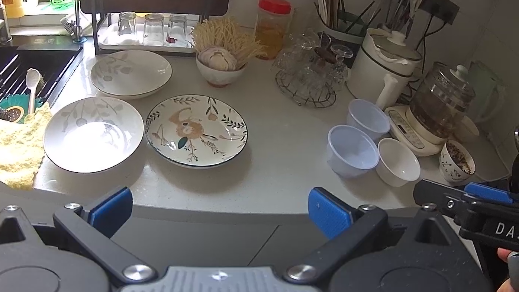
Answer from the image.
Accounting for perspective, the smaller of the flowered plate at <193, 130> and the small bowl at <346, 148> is the small bowl.
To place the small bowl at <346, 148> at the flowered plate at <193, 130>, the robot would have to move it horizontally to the left in the image.
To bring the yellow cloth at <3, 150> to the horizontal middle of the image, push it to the right.
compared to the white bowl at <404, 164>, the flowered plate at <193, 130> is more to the left in this shot.
